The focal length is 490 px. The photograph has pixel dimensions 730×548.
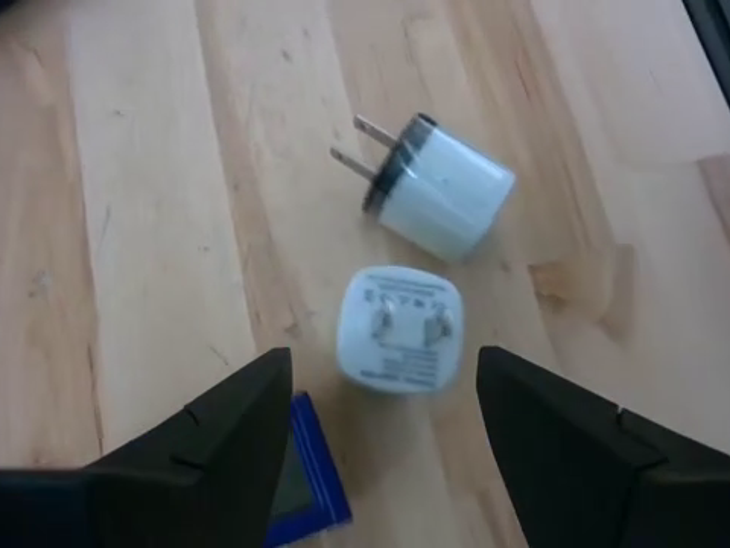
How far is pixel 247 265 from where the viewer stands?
14.7 centimetres

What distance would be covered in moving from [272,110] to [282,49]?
0.078 feet

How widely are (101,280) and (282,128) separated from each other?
0.07m

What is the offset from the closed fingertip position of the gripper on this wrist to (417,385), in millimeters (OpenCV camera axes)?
(6, 5, 1)

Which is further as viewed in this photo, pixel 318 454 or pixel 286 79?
pixel 286 79

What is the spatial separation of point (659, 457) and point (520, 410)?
0.03 m

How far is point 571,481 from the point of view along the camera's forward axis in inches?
2.79

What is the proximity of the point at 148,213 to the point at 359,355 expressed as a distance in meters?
0.08

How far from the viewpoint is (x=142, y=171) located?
150 mm

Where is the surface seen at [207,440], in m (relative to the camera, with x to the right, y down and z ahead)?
(-0.021, 0.022, 0.063)

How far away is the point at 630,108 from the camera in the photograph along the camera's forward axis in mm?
177

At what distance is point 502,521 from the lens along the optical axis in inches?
5.46

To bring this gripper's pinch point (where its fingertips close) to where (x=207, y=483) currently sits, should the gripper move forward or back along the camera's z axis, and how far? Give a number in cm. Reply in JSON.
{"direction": "back", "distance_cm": 5.2}

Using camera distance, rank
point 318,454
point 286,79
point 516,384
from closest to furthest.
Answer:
point 516,384
point 318,454
point 286,79

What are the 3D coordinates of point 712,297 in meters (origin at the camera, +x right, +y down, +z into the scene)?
(0.113, 0.008, 0.164)

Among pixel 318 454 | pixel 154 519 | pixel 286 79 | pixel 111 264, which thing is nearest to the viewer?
pixel 154 519

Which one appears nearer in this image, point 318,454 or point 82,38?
point 318,454

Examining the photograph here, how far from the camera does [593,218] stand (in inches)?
6.52

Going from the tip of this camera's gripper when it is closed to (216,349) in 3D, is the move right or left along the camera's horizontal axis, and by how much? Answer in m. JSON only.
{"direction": "left", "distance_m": 0.048}

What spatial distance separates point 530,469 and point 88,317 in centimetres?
12.2

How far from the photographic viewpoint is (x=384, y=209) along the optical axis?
13.9 centimetres

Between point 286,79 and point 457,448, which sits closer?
point 457,448

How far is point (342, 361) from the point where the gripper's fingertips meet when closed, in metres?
0.01

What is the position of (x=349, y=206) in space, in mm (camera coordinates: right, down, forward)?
(-5, -21, 156)

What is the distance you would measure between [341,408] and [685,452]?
0.09m

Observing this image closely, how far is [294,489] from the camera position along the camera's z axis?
12.0cm

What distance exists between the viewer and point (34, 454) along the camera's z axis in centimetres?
12.7
